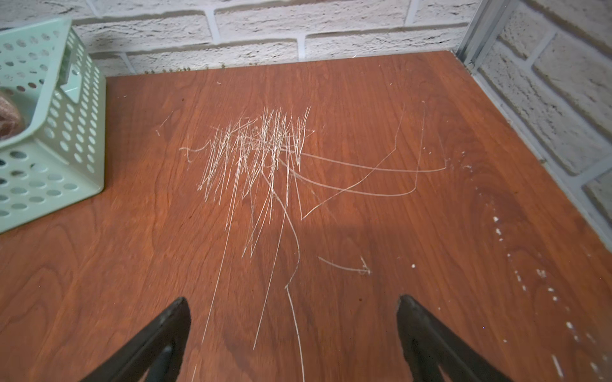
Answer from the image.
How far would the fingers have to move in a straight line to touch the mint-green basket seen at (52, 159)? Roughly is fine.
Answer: 243 mm
